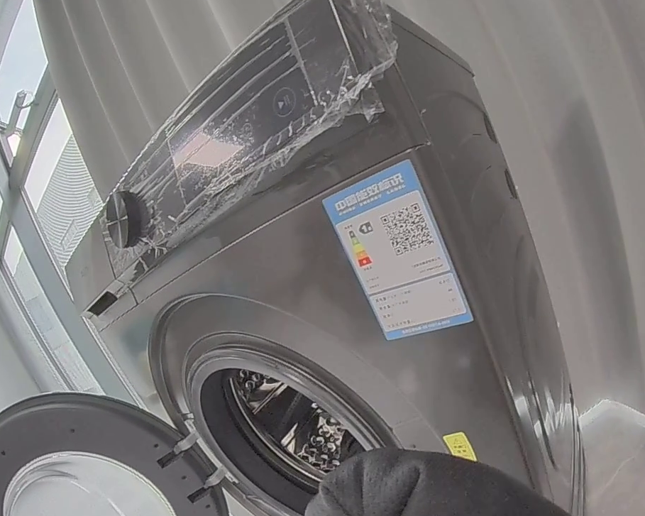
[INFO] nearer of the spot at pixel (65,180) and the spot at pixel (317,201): The spot at pixel (317,201)
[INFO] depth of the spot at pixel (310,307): 11.5 inches
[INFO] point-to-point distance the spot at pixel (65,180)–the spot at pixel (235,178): 94.3 inches
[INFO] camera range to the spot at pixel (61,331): 104.6 inches
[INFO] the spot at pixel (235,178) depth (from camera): 10.6 inches
